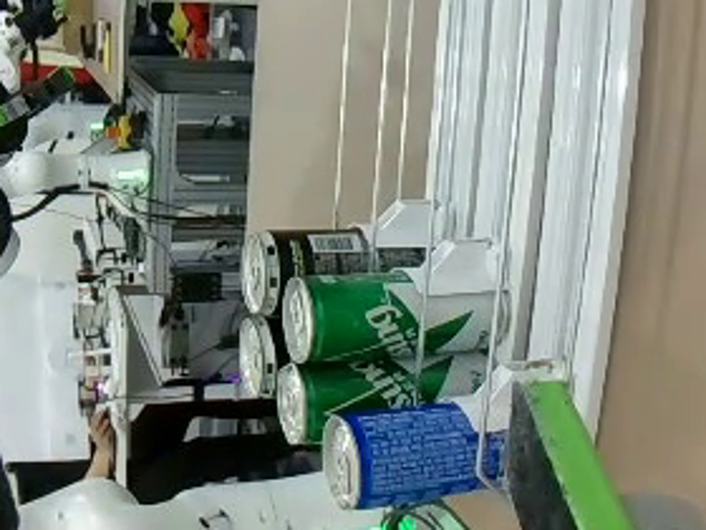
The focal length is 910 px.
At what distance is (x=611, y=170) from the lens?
18.72 inches

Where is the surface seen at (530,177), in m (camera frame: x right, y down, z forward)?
(0.107, -0.051, 0.545)

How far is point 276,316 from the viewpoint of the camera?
0.60 metres

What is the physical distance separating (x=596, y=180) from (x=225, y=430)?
2.92 m

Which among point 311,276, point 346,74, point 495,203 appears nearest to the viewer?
point 311,276

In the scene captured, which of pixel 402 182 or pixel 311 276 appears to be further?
pixel 402 182

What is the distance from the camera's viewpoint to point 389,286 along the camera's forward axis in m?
0.55

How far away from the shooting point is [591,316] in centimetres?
49.9

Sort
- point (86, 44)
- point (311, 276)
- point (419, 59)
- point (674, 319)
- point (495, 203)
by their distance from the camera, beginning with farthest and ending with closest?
point (86, 44), point (419, 59), point (495, 203), point (311, 276), point (674, 319)

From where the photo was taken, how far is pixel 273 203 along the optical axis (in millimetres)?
1041

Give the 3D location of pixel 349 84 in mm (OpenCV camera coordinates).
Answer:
(-3, -163, 825)

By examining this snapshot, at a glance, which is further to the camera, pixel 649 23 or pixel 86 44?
pixel 86 44

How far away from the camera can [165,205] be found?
2604 millimetres

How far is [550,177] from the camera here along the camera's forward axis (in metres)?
0.53

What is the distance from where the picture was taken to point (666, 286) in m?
0.45

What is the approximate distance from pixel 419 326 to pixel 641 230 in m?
0.15

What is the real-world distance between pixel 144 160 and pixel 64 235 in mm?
1166

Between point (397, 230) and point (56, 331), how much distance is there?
2.46m

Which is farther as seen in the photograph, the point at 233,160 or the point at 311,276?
the point at 233,160

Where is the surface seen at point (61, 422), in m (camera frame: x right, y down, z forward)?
(-0.942, 0.527, 2.879)

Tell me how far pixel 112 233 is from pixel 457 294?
264.6 cm

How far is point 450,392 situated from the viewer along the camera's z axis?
0.58 meters

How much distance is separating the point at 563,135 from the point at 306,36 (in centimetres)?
47.4
